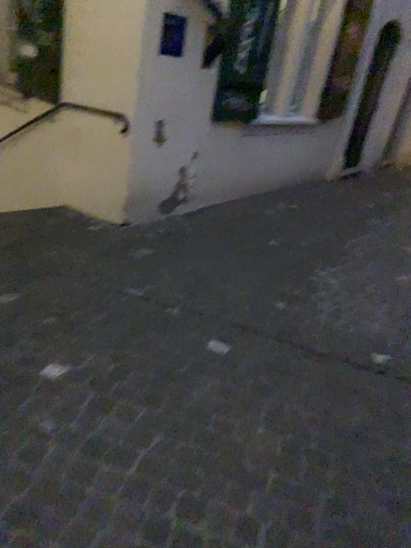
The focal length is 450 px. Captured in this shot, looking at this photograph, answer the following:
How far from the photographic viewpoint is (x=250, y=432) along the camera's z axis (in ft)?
6.22

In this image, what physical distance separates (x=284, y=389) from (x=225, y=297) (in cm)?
92

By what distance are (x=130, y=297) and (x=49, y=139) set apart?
2023 millimetres

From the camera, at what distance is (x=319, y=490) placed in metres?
1.69

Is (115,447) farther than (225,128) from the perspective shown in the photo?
No

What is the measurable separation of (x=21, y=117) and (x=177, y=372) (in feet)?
10.5

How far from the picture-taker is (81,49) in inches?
136

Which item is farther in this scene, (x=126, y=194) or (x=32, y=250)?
(x=126, y=194)

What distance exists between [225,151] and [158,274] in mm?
2161

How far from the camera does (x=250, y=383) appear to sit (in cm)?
220

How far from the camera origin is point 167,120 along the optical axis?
379 centimetres

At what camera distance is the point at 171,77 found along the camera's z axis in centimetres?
365

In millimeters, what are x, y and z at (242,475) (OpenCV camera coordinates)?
(138, 769, 1677)

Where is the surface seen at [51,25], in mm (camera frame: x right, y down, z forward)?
(-1232, -1946, 3627)

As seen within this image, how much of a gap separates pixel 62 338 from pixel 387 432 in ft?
5.28

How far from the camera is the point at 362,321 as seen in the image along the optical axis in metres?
3.12

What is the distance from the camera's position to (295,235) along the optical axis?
4.58 m

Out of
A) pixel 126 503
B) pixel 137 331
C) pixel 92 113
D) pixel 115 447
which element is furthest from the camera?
pixel 92 113

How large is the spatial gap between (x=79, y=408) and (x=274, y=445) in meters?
0.81

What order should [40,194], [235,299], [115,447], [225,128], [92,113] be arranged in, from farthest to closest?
[225,128], [40,194], [92,113], [235,299], [115,447]

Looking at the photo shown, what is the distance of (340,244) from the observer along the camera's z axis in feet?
15.1

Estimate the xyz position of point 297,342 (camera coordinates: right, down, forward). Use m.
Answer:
(0.55, 0.44, 2.67)

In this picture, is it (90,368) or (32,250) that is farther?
(32,250)
